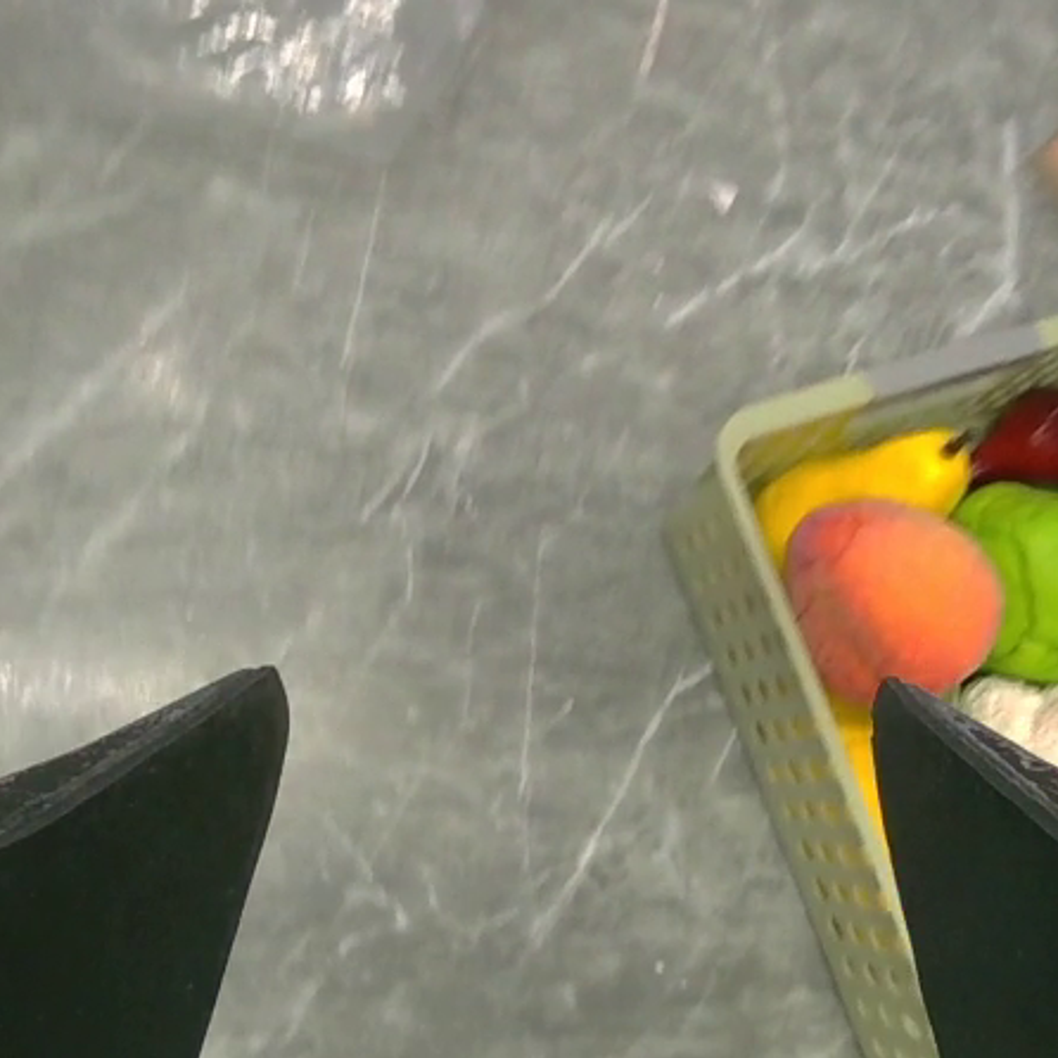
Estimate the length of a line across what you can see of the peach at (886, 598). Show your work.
True size ≈ 6.0 cm
Endpoints: (795, 613), (996, 581)
Size in the image = sqrt((996 - 795)^2 + (613 - 581)^2) = 204 px
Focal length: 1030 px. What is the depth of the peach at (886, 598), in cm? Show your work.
Distance from the camera = focal length * true size / size in the image = 1030 * 6.0 / 204 = 30.3 cm
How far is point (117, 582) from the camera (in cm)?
33.8
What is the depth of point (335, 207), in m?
0.39
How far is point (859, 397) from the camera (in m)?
0.34
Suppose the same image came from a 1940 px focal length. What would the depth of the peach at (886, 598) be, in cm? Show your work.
Distance from the camera = focal length * true size / size in the image = 1940 * 6.0 / 204 = 57.1 cm
